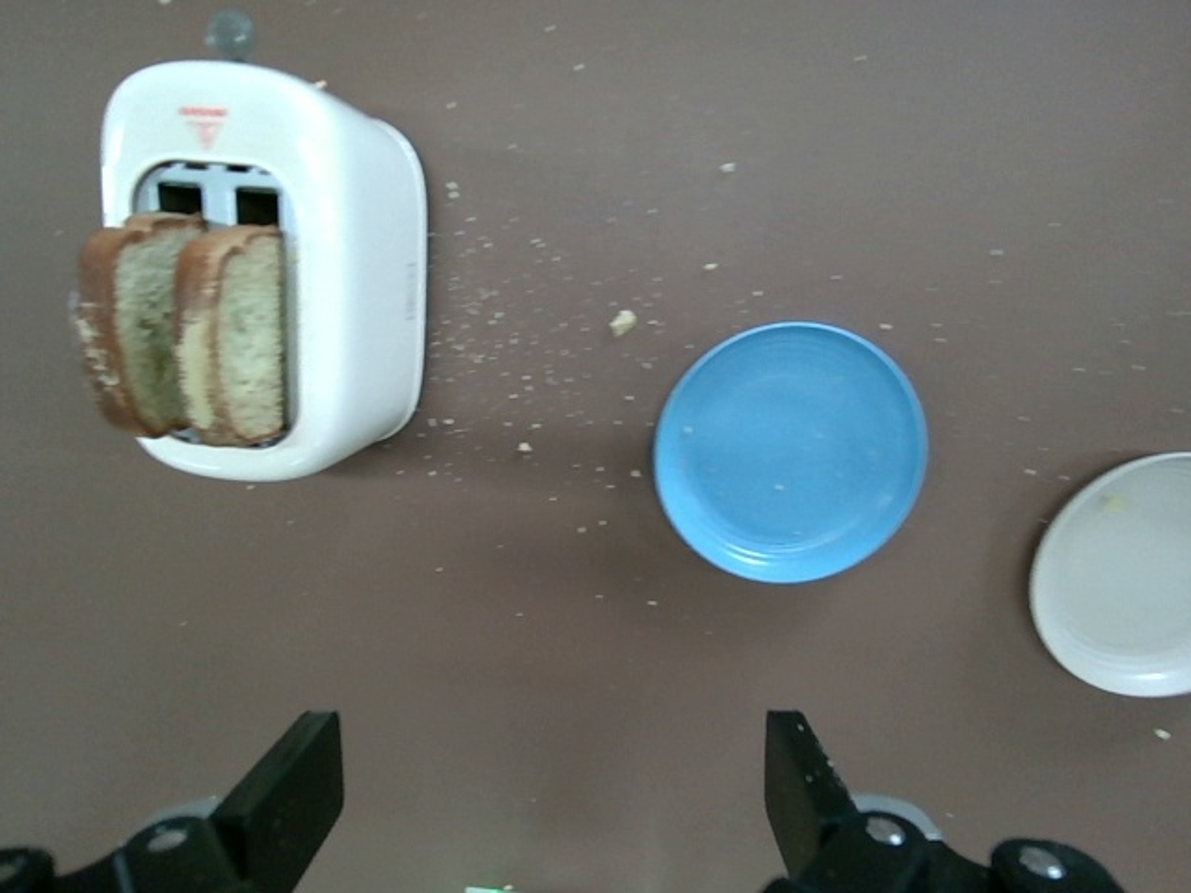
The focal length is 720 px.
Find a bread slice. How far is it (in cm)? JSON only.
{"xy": [121, 311], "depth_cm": 32.7}
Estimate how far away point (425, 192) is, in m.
0.52
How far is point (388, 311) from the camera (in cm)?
45.2
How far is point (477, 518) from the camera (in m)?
0.58
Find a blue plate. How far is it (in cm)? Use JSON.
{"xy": [791, 436], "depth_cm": 54.7}
